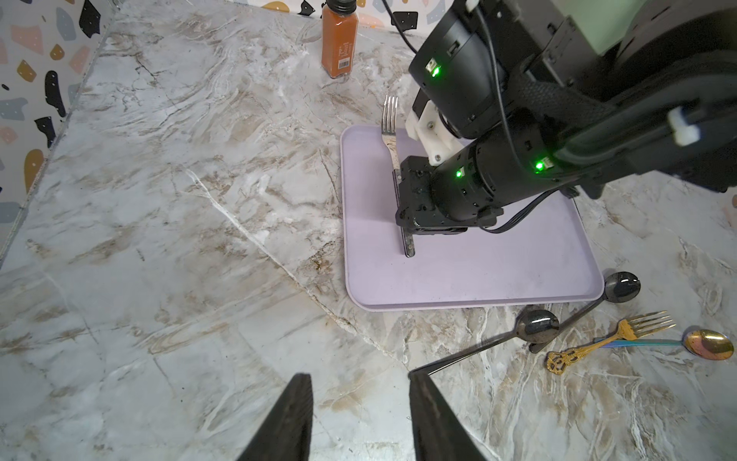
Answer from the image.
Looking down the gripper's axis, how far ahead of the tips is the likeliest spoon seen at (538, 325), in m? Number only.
0.176
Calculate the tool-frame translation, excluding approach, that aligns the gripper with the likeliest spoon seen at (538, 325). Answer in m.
right: 0.216 / down: 0.150
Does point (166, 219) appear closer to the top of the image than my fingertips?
yes
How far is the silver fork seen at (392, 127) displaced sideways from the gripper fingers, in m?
right: 0.043
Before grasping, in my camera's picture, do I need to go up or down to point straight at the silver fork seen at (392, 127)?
up
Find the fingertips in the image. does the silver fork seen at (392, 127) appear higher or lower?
higher
